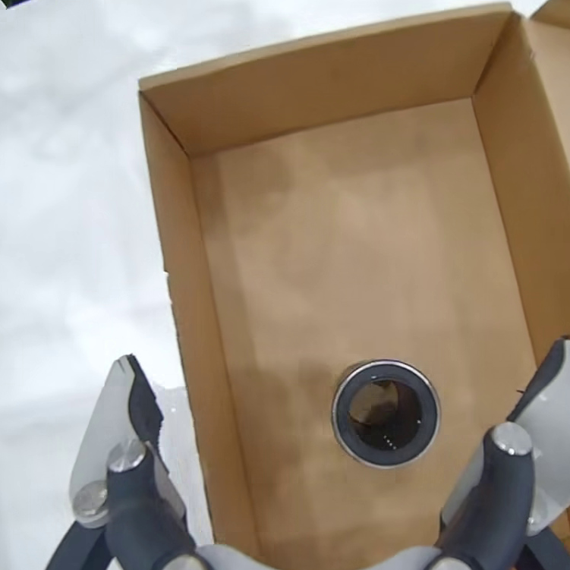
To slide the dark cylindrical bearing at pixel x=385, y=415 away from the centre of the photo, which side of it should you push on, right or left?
left
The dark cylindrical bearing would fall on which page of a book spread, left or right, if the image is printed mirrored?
left
